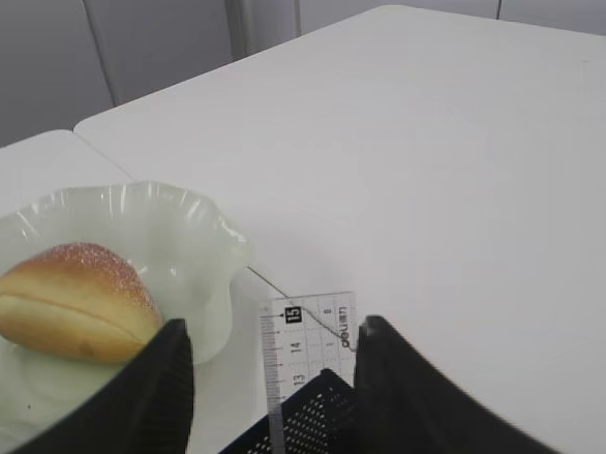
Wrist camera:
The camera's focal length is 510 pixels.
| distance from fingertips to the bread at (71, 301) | 20.3cm |
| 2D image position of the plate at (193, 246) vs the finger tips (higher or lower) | Higher |
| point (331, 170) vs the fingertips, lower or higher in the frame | Higher |
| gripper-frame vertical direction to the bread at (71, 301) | Down |
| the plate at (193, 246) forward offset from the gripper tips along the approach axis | 22.5cm |
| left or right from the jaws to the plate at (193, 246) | Left |
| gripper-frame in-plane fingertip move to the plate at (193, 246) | 5.2cm to the left, then 9.0cm down |
